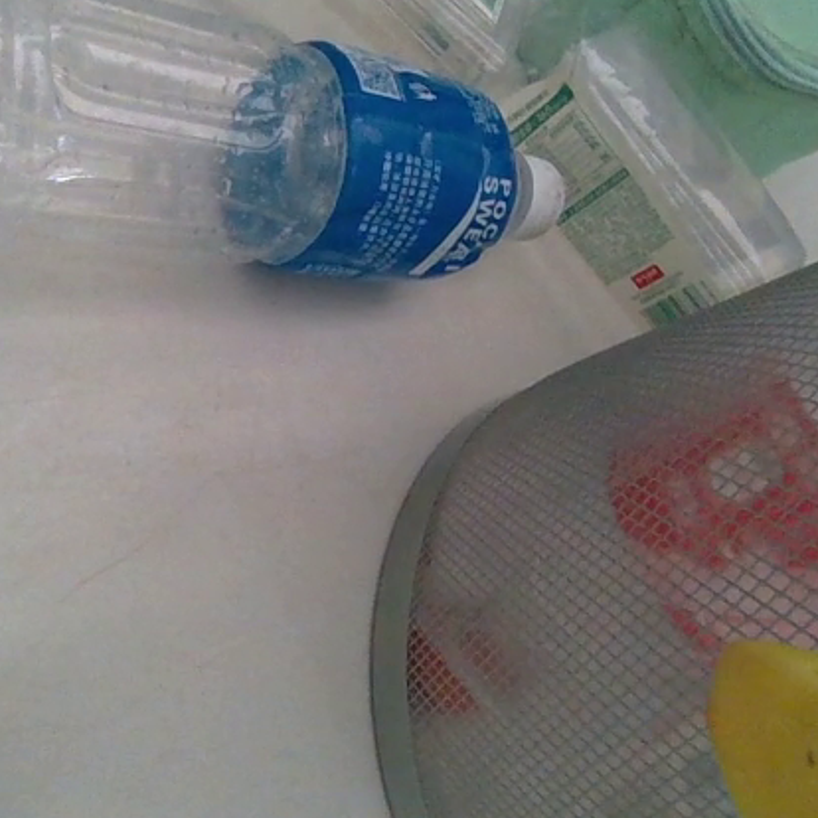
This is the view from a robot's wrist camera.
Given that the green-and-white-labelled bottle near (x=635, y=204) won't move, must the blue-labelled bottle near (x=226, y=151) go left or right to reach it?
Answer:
right
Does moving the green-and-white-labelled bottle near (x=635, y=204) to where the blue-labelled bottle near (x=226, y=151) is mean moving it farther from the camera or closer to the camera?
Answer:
closer
